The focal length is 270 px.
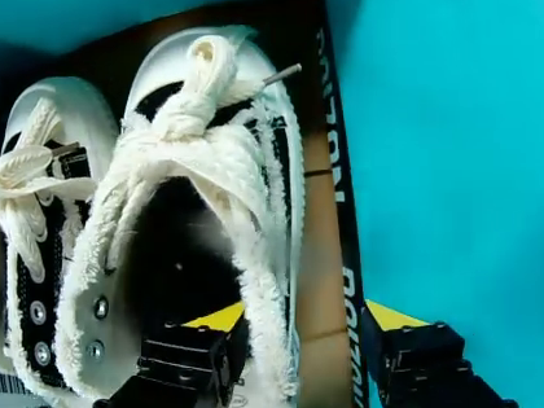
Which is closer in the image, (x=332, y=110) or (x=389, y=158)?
(x=389, y=158)

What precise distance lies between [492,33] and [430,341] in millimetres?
94

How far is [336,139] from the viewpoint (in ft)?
0.498

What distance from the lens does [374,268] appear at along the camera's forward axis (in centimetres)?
12.8

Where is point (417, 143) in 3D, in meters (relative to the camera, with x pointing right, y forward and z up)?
(0.053, 0.088, 0.023)

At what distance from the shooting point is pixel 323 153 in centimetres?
16.9

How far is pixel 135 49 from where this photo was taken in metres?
0.164

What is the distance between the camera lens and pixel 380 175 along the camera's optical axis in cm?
11.6

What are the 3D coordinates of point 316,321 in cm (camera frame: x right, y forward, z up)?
(2.9, 17.3, -8.1)

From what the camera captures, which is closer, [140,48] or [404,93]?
[404,93]

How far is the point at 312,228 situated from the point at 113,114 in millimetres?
160

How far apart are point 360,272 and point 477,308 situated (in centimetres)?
7.9

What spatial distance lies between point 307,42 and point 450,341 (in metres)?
0.189

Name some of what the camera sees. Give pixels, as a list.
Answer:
- bunched laces (198,95)
- shoe (204,172)

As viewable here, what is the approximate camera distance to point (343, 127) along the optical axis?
141 millimetres

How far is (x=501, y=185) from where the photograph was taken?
0.180ft

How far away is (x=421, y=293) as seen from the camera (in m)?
0.094

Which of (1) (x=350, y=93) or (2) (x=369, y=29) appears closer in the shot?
(2) (x=369, y=29)
